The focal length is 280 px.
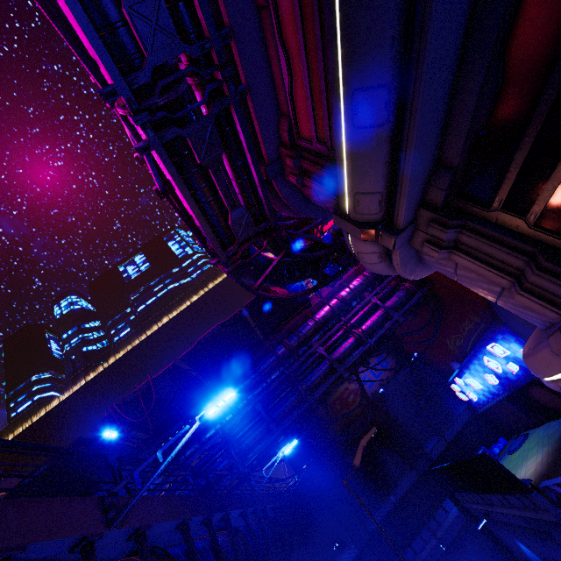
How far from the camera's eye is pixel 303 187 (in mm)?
8961

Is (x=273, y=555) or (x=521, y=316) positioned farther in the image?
(x=273, y=555)

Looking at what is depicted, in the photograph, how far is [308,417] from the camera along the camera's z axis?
16656mm

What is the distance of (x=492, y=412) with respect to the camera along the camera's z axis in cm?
2330

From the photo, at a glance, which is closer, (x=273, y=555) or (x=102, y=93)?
(x=102, y=93)

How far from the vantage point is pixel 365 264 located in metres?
7.92

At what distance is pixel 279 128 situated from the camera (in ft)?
26.9

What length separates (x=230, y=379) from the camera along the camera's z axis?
58.4 ft

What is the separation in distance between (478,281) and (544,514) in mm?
11983

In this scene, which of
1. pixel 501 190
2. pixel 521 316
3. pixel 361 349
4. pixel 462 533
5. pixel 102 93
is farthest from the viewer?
pixel 462 533

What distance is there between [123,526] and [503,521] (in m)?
20.4

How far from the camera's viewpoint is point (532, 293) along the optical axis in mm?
4953

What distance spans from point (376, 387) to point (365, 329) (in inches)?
536

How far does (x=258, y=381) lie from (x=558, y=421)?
18987 millimetres

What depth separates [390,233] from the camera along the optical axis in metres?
5.96

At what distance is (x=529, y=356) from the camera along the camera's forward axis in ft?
18.4

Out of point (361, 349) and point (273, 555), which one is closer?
point (273, 555)

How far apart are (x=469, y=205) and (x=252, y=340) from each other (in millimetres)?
14695

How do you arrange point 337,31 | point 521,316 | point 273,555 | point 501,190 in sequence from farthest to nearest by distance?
1. point 273,555
2. point 521,316
3. point 501,190
4. point 337,31

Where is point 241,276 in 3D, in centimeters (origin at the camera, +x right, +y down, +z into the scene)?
(-160, -16, 1148)

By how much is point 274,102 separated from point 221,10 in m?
2.17

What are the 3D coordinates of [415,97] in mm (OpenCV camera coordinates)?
(1924, -2596, 3984)

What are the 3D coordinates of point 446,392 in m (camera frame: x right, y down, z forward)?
(14.59, 9.82, 24.64)
